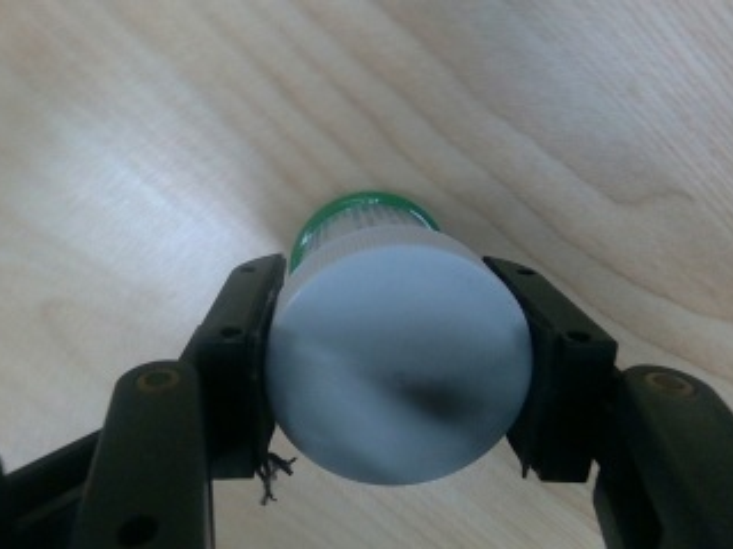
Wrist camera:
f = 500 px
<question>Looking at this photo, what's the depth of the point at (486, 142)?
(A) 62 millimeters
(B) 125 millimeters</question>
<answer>B</answer>
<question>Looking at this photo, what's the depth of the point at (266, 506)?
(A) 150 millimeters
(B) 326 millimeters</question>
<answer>A</answer>
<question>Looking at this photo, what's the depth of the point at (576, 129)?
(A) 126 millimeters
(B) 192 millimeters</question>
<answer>A</answer>
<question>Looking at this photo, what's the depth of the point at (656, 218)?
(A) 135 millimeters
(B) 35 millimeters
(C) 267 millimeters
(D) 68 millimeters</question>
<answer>A</answer>
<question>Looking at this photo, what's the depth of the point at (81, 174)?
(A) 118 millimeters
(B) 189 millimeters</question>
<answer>A</answer>
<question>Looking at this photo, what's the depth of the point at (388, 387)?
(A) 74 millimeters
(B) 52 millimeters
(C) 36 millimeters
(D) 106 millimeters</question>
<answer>A</answer>
